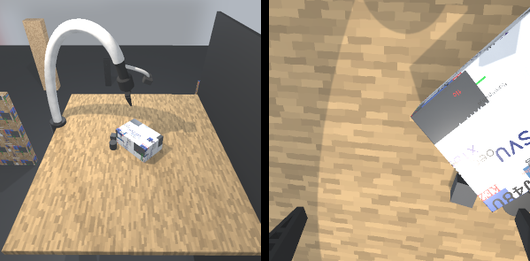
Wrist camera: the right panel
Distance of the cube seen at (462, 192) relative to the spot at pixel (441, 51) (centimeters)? Looks like 16.8 centimeters.
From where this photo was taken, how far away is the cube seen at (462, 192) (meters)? 0.298 meters.
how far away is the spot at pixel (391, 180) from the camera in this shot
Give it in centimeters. Roughly 34.5 centimeters from the viewpoint.
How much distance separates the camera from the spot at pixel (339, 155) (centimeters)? Its depth is about 35.2 centimeters.
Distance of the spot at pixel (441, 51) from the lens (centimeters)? Looks like 29.4 centimeters.
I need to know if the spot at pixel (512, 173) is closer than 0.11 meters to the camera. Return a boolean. False
